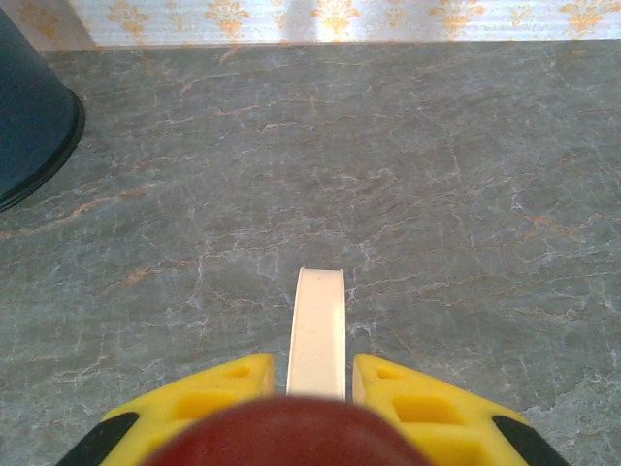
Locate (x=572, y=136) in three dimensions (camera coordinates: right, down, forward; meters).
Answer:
(0.256, -0.092, 0.371)

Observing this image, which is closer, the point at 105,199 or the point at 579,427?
the point at 579,427

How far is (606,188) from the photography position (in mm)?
336

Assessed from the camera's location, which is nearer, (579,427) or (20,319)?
(579,427)

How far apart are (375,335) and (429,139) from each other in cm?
21.2

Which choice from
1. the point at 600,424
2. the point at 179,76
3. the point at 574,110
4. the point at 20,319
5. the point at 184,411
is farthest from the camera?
the point at 179,76

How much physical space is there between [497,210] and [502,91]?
0.525 feet

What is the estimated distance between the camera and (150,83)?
49.0 centimetres

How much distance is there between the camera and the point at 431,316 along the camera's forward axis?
0.967ft

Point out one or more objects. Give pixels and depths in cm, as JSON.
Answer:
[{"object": "dark round bin", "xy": [29, 116], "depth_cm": 38.8}]

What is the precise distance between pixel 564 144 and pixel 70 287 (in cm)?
48.7

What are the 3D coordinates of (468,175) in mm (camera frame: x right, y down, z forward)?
(147, -52, 360)

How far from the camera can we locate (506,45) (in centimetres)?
45.5

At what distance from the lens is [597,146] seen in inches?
14.25

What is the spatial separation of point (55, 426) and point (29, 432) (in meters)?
0.020

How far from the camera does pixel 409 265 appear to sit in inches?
12.55

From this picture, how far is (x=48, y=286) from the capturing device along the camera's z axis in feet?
1.136

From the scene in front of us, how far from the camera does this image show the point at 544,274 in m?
0.302
